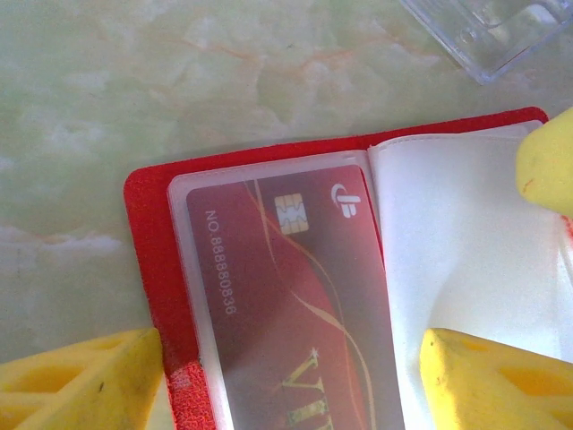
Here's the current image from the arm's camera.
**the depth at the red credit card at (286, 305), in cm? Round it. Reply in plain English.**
The red credit card at (286, 305) appears at a camera distance of 10 cm.

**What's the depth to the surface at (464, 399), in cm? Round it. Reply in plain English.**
The surface at (464, 399) appears at a camera distance of 7 cm.

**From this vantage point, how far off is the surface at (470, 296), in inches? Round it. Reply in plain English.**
The surface at (470, 296) appears at a camera distance of 4 in.

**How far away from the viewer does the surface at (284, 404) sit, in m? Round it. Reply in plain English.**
The surface at (284, 404) sits 0.09 m from the camera.

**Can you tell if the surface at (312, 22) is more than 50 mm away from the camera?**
Yes

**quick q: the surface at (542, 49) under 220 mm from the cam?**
Yes

